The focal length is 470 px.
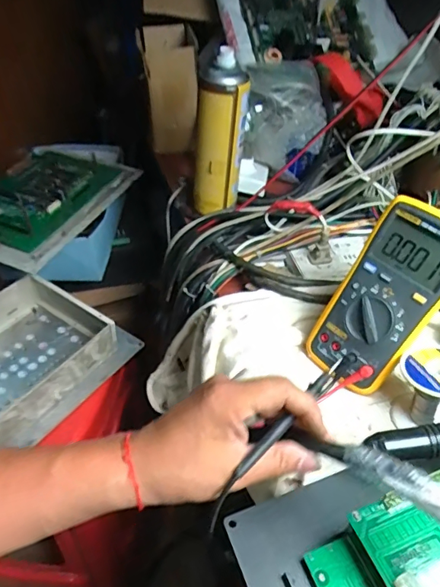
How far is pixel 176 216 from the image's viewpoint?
0.699 meters

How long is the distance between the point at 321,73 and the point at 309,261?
334mm

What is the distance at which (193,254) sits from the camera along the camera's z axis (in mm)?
632

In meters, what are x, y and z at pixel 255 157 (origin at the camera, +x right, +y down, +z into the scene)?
(0.055, -0.210, 0.726)

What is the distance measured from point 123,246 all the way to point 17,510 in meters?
0.645

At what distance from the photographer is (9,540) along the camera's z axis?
310 mm

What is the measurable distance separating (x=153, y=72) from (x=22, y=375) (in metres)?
0.501

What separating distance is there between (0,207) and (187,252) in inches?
14.01

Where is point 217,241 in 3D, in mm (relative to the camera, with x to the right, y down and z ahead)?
(-3, -69, 624)

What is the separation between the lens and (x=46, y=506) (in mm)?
308

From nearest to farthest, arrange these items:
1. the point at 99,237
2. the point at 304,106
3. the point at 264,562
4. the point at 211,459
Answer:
1. the point at 211,459
2. the point at 264,562
3. the point at 304,106
4. the point at 99,237

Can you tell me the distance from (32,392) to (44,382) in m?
0.019

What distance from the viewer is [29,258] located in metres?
0.716

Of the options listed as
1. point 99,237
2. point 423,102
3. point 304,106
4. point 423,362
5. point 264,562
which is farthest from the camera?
point 99,237

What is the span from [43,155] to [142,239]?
0.241 meters

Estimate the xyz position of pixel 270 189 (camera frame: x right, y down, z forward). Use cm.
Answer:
(7.6, -15.7, 71.0)

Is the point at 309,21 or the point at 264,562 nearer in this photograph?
the point at 264,562

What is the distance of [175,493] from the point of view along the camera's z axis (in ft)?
1.016

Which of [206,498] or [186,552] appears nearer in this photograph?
[206,498]

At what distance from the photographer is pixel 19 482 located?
30.9cm

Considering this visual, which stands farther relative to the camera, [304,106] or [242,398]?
[304,106]

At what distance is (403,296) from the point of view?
419 mm

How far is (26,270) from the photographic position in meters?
0.712
